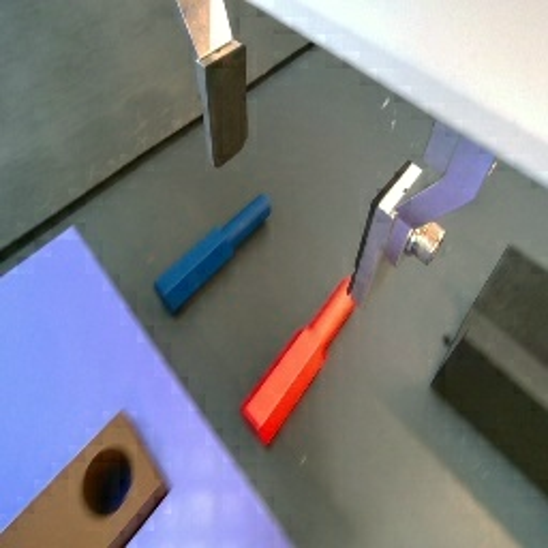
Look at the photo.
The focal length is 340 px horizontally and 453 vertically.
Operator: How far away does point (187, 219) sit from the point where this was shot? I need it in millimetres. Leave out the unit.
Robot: 278
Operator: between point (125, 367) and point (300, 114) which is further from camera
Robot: point (300, 114)
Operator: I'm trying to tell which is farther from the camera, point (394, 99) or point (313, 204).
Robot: point (394, 99)
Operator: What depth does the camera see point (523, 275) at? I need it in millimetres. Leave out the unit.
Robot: 216
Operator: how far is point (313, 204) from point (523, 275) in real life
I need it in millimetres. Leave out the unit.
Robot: 153
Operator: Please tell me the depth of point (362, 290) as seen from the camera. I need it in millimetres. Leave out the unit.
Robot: 132
